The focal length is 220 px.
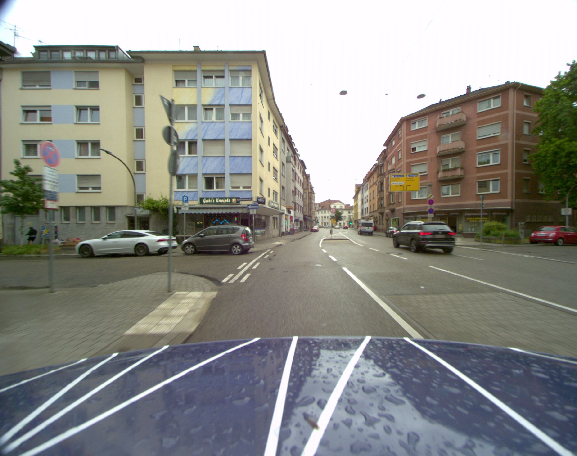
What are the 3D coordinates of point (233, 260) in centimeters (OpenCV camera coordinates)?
(-261, 155, 1046)

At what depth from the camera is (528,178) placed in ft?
76.2

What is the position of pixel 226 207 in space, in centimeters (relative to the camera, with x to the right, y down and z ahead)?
(-451, -150, 1595)

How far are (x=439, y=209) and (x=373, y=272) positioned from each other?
83.2ft

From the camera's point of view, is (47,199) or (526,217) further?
(526,217)

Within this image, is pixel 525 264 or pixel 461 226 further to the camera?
pixel 461 226

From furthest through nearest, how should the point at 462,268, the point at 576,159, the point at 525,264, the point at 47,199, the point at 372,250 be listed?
the point at 576,159, the point at 372,250, the point at 525,264, the point at 462,268, the point at 47,199

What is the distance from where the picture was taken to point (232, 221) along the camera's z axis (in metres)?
21.9

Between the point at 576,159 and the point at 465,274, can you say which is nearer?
the point at 465,274

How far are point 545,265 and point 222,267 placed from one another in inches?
559

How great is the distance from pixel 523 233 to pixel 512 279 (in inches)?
738

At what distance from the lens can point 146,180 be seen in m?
17.5

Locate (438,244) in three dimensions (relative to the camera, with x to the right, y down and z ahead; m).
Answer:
(6.66, 0.72, 9.32)

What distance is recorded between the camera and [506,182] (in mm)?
22893

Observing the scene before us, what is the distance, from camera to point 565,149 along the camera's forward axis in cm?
1799

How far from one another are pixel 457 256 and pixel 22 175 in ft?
135

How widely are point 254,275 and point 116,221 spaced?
54.9ft

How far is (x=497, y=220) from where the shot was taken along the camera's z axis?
23233mm

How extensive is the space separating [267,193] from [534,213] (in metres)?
30.2

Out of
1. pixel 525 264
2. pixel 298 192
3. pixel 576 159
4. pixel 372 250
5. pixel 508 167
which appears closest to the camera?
pixel 525 264

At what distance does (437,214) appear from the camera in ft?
81.8

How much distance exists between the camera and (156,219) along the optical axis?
704 inches

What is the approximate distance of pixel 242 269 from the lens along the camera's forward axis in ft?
26.9
